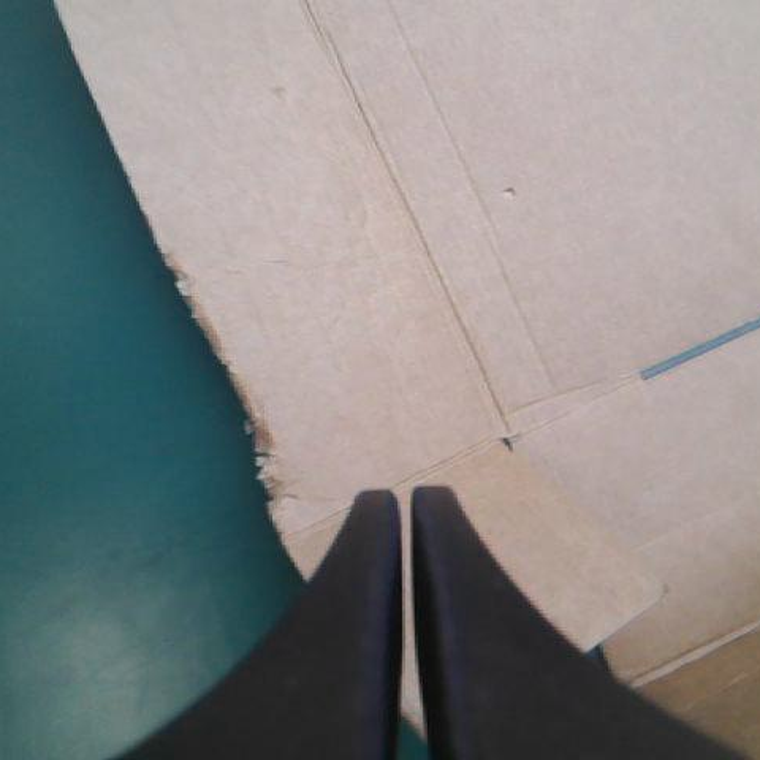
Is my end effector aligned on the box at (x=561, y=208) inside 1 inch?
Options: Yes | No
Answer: No
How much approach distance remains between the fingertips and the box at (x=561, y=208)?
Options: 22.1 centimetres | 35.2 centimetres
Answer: 22.1 centimetres
